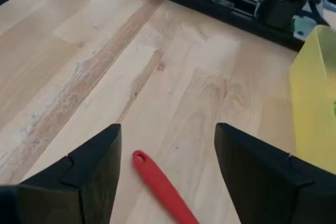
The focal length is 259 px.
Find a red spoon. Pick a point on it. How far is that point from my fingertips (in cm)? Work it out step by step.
Where the fingertips would meet: pixel (168, 133), depth ≈ 10.9 cm
Red spoon: pixel (161, 191), depth ≈ 22.2 cm
Ahead = object depth − fingertip depth = 22.2 − 10.9 = 11.3 cm
Right of the fingertips ≈ 0.5 cm
Down from the fingertips ≈ 7.0 cm
Total distance = √(ahead² + right² + down²) = √(11.3² + 0.5² + 7.0²) = 13.3 cm
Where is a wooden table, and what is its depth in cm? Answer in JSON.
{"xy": [47, 64], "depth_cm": 30.1}
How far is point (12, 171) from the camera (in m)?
0.218
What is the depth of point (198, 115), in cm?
29.0
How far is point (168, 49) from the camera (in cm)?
35.4
